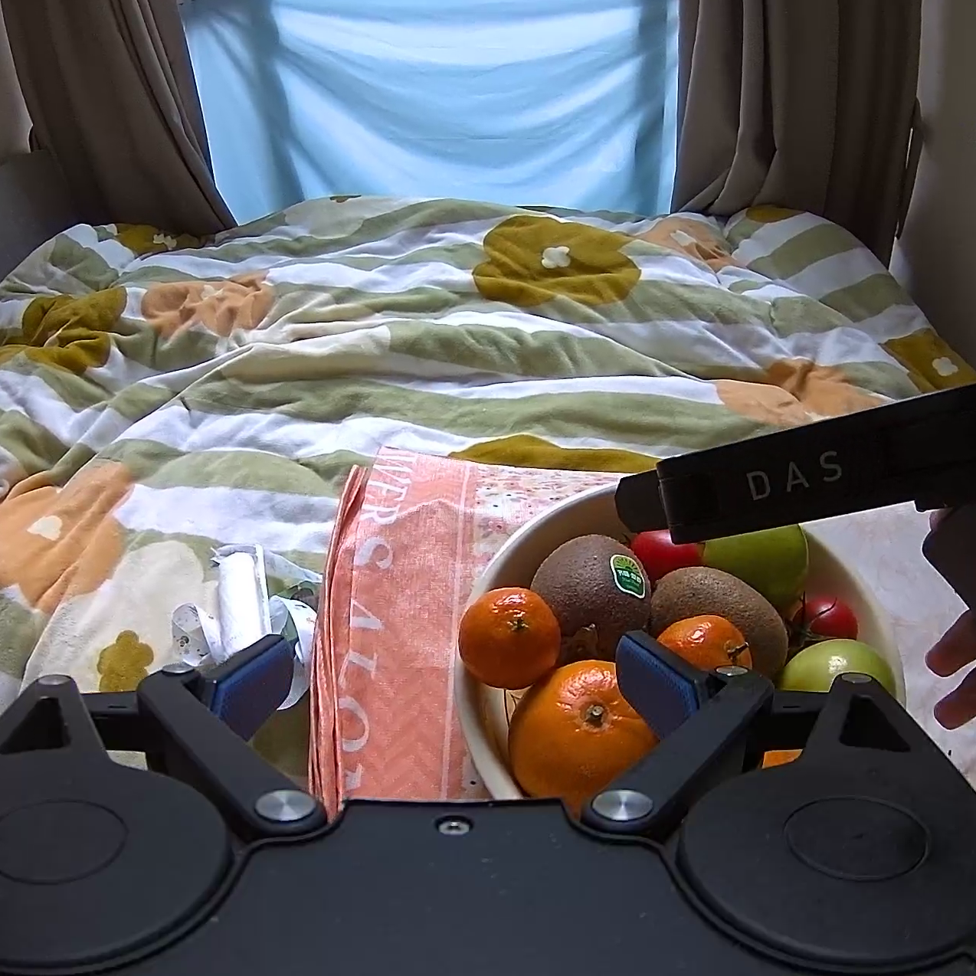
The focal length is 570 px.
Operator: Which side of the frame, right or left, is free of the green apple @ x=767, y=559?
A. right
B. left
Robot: B.
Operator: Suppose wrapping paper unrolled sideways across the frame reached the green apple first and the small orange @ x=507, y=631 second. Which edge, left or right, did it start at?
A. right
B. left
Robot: A.
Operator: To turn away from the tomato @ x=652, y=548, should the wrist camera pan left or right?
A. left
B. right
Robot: A.
